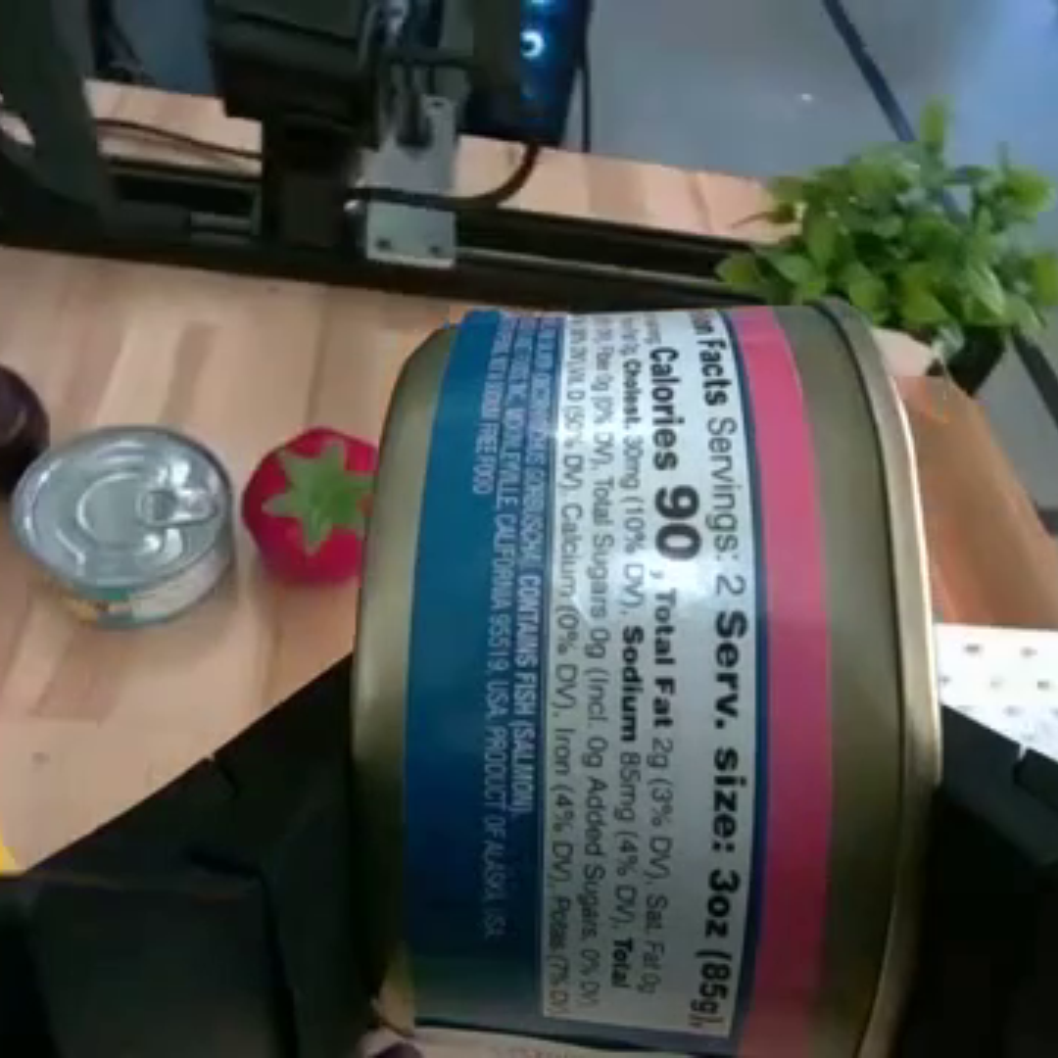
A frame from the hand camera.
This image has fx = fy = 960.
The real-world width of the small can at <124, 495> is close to 3.2 inches.
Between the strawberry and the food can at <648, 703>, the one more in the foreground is the food can.
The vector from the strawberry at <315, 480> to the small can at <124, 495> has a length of 3.2 inches.
